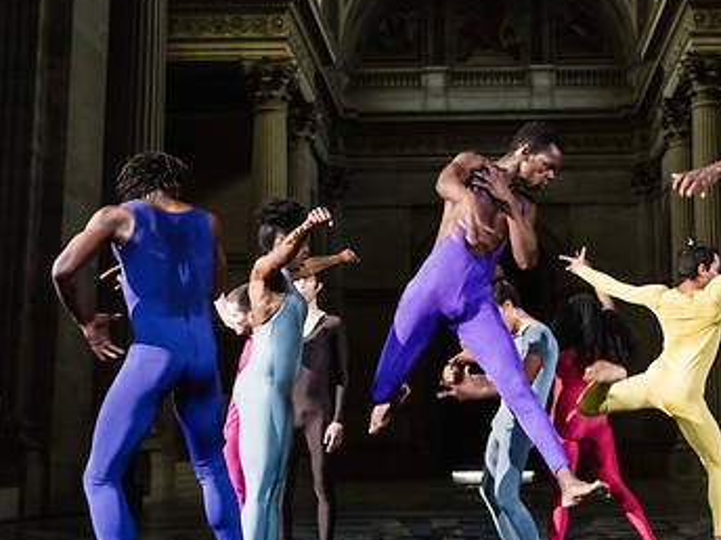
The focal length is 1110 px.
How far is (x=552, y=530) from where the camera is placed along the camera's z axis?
19.3 ft

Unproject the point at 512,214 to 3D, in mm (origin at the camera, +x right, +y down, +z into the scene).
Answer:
(642, -235, 4659)

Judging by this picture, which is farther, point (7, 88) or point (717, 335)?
point (7, 88)

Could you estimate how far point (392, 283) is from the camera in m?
31.2

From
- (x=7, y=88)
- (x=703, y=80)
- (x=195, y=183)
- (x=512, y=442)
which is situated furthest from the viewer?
(x=195, y=183)

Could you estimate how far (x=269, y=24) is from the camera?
2313 centimetres

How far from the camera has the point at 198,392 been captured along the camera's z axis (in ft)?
14.9

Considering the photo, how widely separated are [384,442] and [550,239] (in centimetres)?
728

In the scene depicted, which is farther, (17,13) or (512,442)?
(17,13)

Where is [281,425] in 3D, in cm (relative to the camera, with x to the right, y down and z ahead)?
(-34, 68, 494)

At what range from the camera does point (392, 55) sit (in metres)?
32.4

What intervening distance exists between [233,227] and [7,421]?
603 inches

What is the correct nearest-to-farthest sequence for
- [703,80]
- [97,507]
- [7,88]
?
[97,507]
[7,88]
[703,80]

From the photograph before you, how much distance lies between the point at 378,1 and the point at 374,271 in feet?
26.0

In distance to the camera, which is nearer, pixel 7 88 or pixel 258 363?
pixel 258 363

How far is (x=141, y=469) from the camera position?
15.3 m

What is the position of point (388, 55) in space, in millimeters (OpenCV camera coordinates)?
(833, -6253, 32380)

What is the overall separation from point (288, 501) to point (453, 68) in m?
26.5

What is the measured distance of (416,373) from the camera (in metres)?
31.0

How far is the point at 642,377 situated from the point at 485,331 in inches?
56.3

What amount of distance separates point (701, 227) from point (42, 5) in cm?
1398

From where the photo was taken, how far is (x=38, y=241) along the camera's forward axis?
12386 millimetres

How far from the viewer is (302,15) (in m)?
24.1
